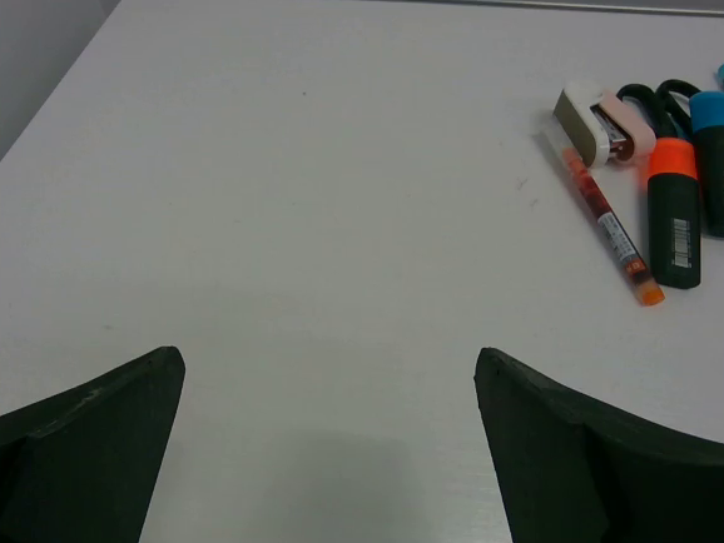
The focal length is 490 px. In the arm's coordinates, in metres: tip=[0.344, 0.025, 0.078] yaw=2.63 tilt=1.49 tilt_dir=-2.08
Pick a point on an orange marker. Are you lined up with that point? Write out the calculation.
Orange marker: at (649, 294)
Where the gripper would land, going straight down: (337, 447)
Error right in the image ≈ 0.162 m
Error up in the image ≈ 0.075 m
Image right, in the arm's axes = (cos(yaw), sin(yaw)) = (cos(2.63), sin(2.63)) = (-0.872, 0.490)
Image up, in the arm's axes = (-sin(yaw), cos(yaw)) = (-0.490, -0.872)
Move = error right × image right + error up × image up = 0.162 × (-0.872, 0.490) + 0.075 × (-0.490, -0.872) = (-0.178, 0.014) m
New position = tip + move = (0.344, 0.025) + (-0.178, 0.014) = (0.166, 0.039) m
Distance to move = √((-0.178)² + 0.014²) = 0.179 m
Lined up (within 0.02 m)? 0.179 ≥ 0.02, so no
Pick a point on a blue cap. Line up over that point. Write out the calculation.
Blue cap: at (713, 109)
Where the gripper would land, going straight down: (337, 447)
Error right in the image ≈ 0.235 m
Error up in the image ≈ 0.200 m
Image right, in the arm's axes = (cos(yaw), sin(yaw)) = (cos(2.63), sin(2.63)) = (-0.872, 0.490)
Image up, in the arm's axes = (-sin(yaw), cos(yaw)) = (-0.490, -0.872)
Move = error right × image right + error up × image up = 0.235 × (-0.872, 0.490) + 0.200 × (-0.490, -0.872) = (-0.303, -0.059) m
New position = tip + move = (0.344, 0.025) + (-0.303, -0.059) = (0.041, -0.034) m
Distance to move = √((-0.303)² + (-0.059)²) = 0.309 m
Already lined up (within 0.02 m)? 0.309 ≥ 0.02, so no
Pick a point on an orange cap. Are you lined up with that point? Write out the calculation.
Orange cap: at (674, 154)
Where the gripper would land, going straight down: (337, 447)
Error right in the image ≈ 0.204 m
Error up in the image ≈ 0.168 m
Image right, in the arm's axes = (cos(yaw), sin(yaw)) = (cos(2.63), sin(2.63)) = (-0.872, 0.490)
Image up, in the arm's axes = (-sin(yaw), cos(yaw)) = (-0.490, -0.872)
Move = error right × image right + error up × image up = 0.204 × (-0.872, 0.490) + 0.168 × (-0.490, -0.872) = (-0.260, -0.047) m
New position = tip + move = (0.344, 0.025) + (-0.260, -0.047) = (0.084, -0.022) m
Distance to move = √((-0.260)² + (-0.047)²) = 0.264 m
Lined up (within 0.02 m)? 0.264 ≥ 0.02, so no
